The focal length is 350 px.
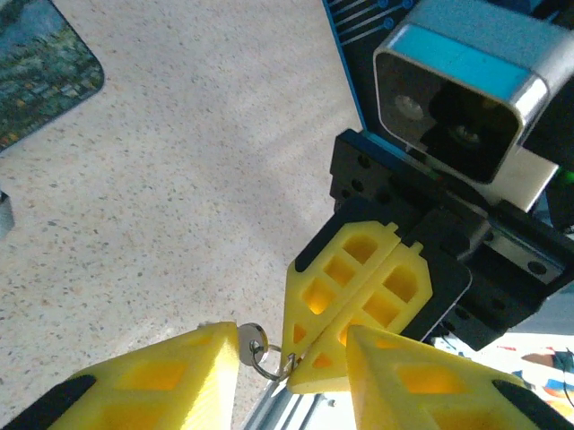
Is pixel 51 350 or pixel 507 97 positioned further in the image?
pixel 51 350

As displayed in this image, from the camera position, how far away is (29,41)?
169 mm

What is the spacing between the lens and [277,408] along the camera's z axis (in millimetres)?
389

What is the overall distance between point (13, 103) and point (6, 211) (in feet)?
0.229

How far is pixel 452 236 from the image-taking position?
12.1cm

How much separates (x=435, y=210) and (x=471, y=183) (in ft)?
0.080

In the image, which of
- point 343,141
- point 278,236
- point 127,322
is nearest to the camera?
point 343,141

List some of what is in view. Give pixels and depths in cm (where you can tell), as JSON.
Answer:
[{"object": "key ring", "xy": [266, 361]}, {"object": "mat", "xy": [36, 72], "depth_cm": 17.0}, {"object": "small silver disc", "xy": [250, 342], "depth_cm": 13.7}]

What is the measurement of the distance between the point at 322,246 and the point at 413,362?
64 mm

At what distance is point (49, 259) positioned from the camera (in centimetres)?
23.0

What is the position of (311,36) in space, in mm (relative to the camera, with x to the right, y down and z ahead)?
(41, -295, 574)

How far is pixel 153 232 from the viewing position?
295 mm

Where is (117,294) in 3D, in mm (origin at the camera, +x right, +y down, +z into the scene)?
(-128, 61, 263)

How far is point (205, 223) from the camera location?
1.120 ft

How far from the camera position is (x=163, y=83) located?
0.323 m

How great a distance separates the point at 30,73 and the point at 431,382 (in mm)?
209

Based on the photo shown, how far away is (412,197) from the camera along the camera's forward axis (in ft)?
0.449

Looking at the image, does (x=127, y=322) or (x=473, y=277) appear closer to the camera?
(x=473, y=277)
